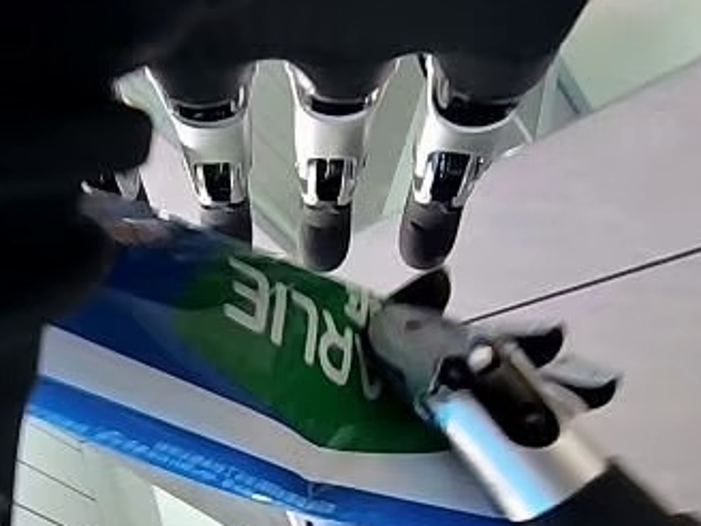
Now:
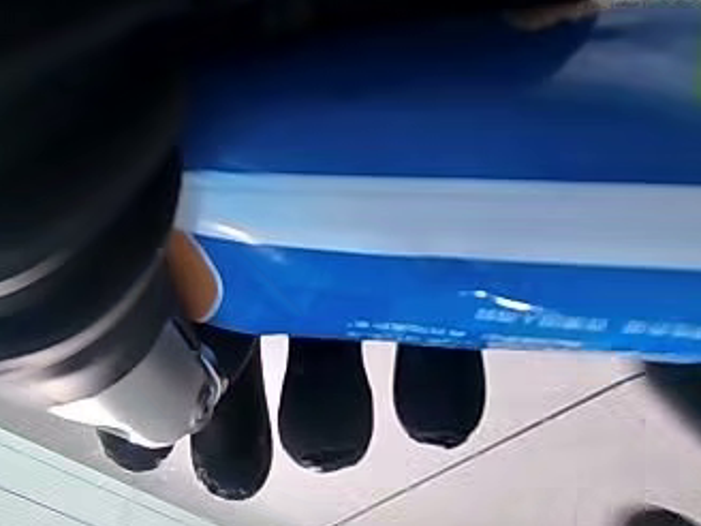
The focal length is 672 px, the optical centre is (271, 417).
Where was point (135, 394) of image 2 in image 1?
moved
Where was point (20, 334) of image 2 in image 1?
on the gripper
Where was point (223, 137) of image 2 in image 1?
moved
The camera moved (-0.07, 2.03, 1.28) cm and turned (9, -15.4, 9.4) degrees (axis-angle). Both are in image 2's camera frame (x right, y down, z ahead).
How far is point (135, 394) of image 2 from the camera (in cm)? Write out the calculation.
In image 1: it moved, so can't triangulate
Depth by eye ≈ 9.4 cm
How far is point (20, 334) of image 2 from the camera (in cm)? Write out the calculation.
In image 1: it moves with the camera, so can't triangulate
Depth by eye ≈ 7.3 cm
